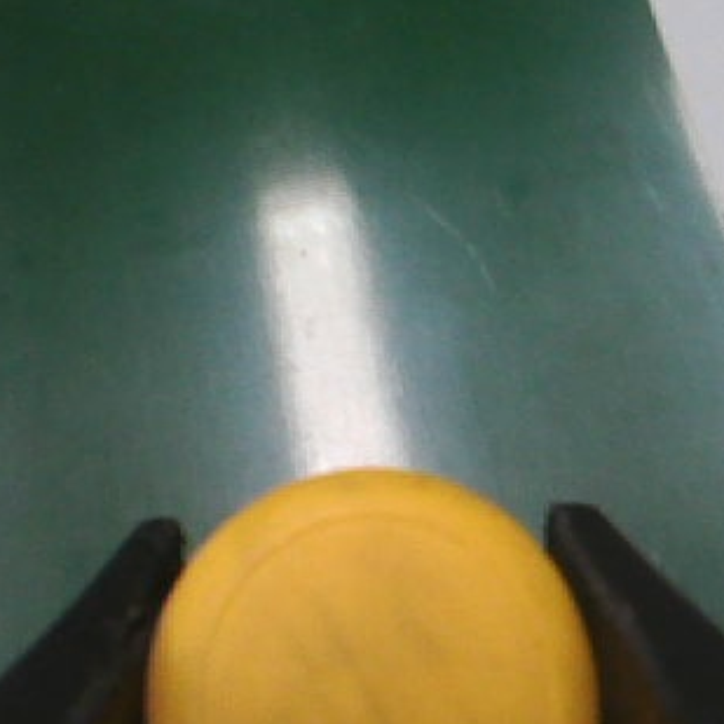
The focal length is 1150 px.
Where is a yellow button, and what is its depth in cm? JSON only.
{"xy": [373, 708], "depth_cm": 8.3}
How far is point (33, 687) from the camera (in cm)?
8.2
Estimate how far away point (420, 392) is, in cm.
18.8
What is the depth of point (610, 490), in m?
0.180
